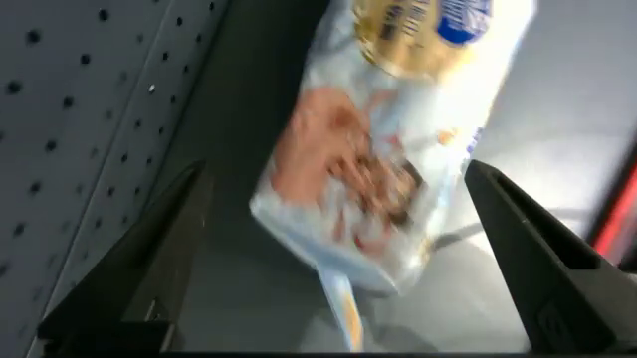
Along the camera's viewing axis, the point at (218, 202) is twenty-six centimetres out.
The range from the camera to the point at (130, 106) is twenty-two centimetres.
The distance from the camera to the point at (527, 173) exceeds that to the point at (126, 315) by thirteen centimetres.
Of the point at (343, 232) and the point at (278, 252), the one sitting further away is the point at (278, 252).
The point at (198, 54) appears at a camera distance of twenty-four centimetres.
